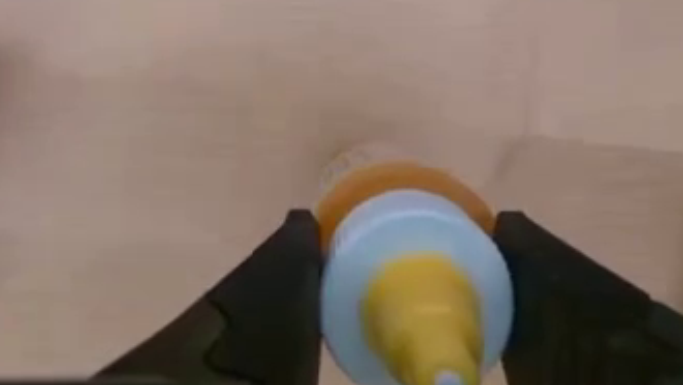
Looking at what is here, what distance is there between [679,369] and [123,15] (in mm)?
168

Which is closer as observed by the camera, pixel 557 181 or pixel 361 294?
pixel 361 294

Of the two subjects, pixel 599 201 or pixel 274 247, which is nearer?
pixel 274 247

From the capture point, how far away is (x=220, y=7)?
0.188 meters

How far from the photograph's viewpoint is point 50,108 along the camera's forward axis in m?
0.189

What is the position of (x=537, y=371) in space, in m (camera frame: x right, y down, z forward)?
(0.024, 0.022, 0.085)

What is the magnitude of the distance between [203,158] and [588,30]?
0.123 metres

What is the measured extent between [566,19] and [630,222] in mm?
69

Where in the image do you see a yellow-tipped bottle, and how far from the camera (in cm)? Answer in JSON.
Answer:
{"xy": [402, 286], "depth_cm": 8.4}

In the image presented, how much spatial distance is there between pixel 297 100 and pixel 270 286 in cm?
12.3

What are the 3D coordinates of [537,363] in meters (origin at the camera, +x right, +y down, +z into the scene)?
(0.024, 0.021, 0.085)

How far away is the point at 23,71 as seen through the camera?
186 millimetres

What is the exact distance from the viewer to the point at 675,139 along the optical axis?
21.3 cm

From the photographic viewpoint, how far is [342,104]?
0.198 meters

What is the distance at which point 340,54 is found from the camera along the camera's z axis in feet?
0.640

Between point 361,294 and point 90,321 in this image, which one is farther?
point 90,321

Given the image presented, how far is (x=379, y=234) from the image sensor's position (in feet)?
0.290

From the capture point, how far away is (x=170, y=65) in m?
0.190
